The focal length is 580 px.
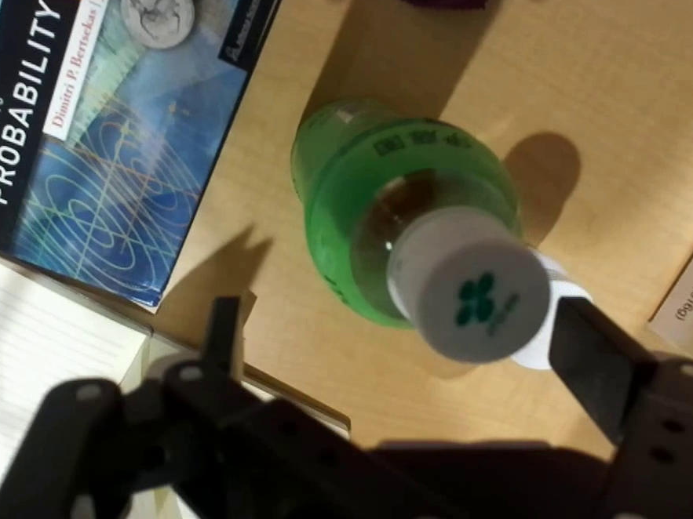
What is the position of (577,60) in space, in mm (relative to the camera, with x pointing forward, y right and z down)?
(320, 122, -106)

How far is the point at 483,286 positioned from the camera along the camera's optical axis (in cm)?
12.4

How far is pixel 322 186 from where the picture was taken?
17.1 centimetres

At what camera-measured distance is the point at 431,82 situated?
312mm

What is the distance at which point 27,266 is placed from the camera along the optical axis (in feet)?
1.000

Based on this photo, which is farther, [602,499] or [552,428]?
[552,428]

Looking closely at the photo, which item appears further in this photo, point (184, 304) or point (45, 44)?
point (184, 304)

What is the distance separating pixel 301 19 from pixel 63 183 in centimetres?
14.5

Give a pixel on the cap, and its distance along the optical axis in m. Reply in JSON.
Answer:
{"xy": [483, 300], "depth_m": 0.124}

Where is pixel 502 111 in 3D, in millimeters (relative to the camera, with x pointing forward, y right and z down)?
(323, 84, -80)

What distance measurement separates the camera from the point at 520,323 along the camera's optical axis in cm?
12.8

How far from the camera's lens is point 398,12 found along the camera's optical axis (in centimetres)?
29.9

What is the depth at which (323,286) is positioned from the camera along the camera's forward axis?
13.41 inches

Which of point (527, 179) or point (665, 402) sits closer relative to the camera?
point (665, 402)

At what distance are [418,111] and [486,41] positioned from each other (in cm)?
4.9

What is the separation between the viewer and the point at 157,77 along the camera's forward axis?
26.4cm

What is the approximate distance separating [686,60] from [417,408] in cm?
24.9

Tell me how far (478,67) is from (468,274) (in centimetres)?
22.2
